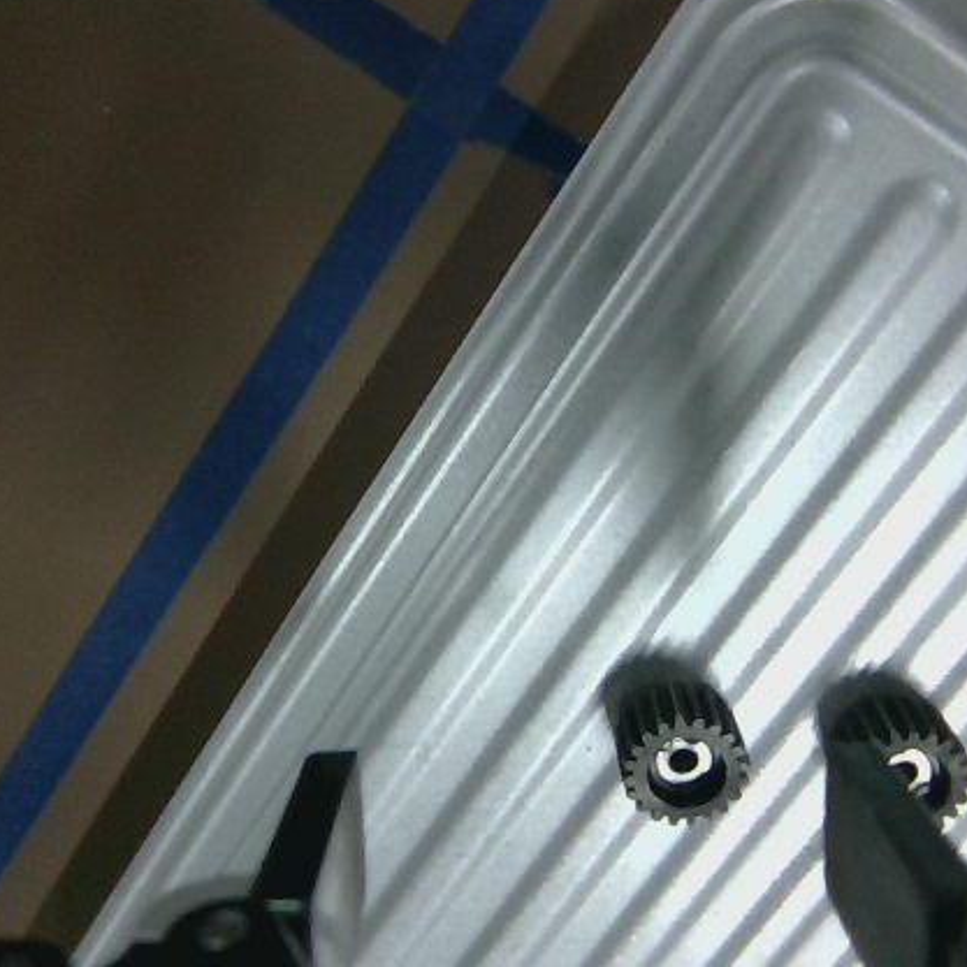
Lateral offset direction of the tape crossing near 462,84 relative to the TCP: left or right? Tell me briefly.
Answer:
Looks like left.
gripper pushed 3 cm where it points... still short of the tape crossing near 462,84?
Answer:
Nope
For the tool to point directly at the tape crossing near 462,84, does it move up or down in the camera picture? Tell me briefly.
Answer:
I'd say up.
How far does the ribbed metal tray near 529,457 sit to either side of the jaws? Tell me briefly.
Answer:
I'd say 0.9 cm to the left.
